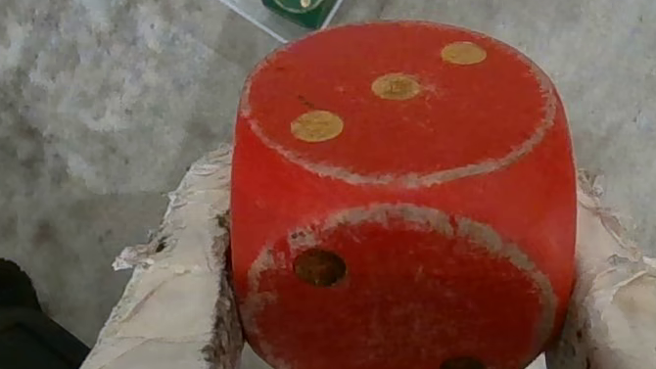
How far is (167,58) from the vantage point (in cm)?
55.8

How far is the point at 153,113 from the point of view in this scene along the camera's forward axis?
0.564 meters

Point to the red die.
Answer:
(400, 212)

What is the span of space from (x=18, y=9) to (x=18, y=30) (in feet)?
0.061

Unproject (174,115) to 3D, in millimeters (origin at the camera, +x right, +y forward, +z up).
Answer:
(-137, 563, 60)

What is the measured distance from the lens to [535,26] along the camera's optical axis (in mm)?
538

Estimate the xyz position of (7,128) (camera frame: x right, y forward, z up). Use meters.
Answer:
(-0.292, 0.572, 0.050)

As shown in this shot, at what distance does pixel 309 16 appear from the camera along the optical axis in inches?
19.71

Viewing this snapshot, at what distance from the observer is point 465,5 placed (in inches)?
21.23

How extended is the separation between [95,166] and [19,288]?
124mm

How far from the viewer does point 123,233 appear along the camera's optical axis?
1.891 ft

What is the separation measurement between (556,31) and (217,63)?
11.54 inches

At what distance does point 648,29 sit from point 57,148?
1.735 feet

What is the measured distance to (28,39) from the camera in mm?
562

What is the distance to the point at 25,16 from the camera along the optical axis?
0.560 metres
